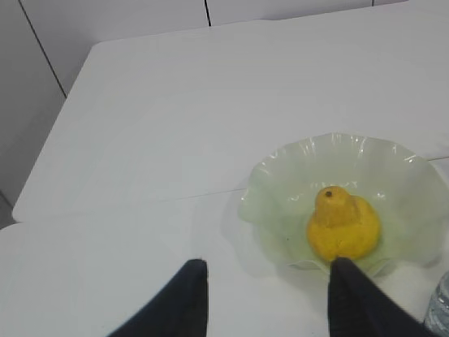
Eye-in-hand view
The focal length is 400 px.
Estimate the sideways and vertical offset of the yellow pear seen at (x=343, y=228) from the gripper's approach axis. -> 7.6 cm right, 10.6 cm down.
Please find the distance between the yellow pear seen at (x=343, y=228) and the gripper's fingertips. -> ~27.4 cm.
